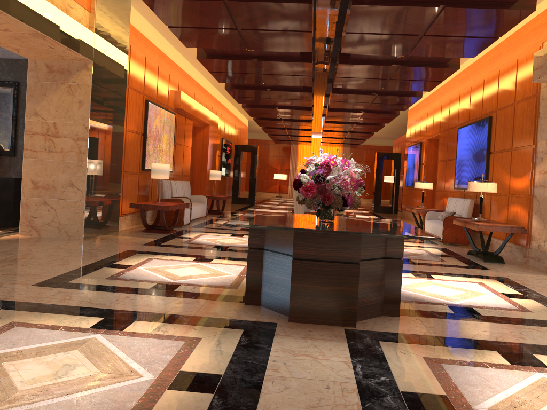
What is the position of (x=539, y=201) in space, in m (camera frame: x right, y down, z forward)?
(4.05, 0.24, 7.20)

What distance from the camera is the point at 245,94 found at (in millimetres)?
12304

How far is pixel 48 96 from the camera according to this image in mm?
7282

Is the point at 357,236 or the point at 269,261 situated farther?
the point at 269,261

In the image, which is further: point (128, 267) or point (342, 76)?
point (342, 76)

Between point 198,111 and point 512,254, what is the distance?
351 inches

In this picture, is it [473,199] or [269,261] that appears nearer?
[269,261]

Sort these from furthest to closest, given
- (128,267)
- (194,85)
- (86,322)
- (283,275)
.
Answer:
(194,85) > (128,267) > (283,275) > (86,322)

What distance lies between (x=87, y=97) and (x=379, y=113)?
9.34 meters

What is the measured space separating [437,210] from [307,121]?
7.17 meters

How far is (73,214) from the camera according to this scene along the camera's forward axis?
7.26 metres

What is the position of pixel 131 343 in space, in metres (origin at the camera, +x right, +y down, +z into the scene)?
(-0.90, 1.00, 3.01)

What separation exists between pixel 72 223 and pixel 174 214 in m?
2.26

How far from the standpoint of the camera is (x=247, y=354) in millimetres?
2928

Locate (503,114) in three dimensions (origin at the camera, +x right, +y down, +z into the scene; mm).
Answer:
(4218, -1314, 8683)

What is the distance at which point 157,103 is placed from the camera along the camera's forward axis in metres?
10.4

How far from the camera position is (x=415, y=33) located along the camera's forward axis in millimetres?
6692

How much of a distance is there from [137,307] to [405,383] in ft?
7.12

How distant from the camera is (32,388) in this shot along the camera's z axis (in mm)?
2319

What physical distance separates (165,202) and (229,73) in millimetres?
3049

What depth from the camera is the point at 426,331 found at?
3.63 m

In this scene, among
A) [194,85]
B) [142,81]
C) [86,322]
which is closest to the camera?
[86,322]

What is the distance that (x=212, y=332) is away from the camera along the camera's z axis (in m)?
3.30
